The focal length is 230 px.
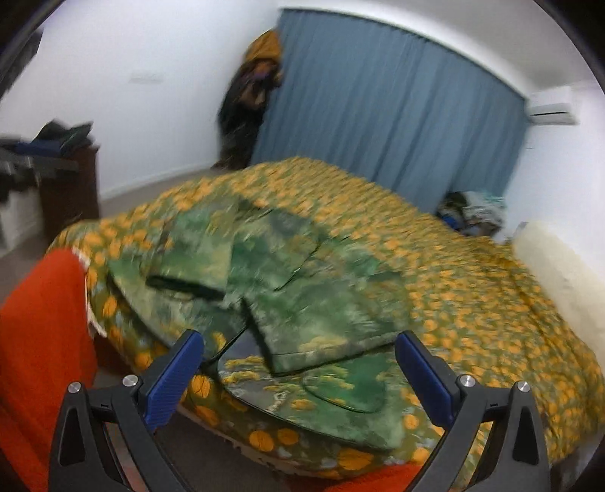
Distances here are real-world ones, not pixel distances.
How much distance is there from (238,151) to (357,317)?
264.7cm

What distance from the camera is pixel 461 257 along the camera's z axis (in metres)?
1.14

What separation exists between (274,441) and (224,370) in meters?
0.12

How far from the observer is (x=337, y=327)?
37.4cm

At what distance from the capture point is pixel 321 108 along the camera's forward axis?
2.21m

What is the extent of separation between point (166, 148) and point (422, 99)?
2655 millimetres

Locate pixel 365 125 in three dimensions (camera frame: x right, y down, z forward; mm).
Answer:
(718, -1471, 2126)

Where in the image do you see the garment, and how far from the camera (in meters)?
[303, 303], 0.408 meters

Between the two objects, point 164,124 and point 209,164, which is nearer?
point 164,124

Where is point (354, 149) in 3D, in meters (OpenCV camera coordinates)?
(0.606, -1.232, 2.296)

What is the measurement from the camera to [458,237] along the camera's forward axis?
1551 millimetres

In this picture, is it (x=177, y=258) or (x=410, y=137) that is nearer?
(x=177, y=258)

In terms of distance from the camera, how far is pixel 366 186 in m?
1.66

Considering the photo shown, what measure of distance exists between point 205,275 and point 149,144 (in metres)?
1.98

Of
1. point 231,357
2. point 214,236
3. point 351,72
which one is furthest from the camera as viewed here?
point 351,72

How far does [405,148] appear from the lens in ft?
6.84

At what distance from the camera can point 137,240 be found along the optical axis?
472 millimetres

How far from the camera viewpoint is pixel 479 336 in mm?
568
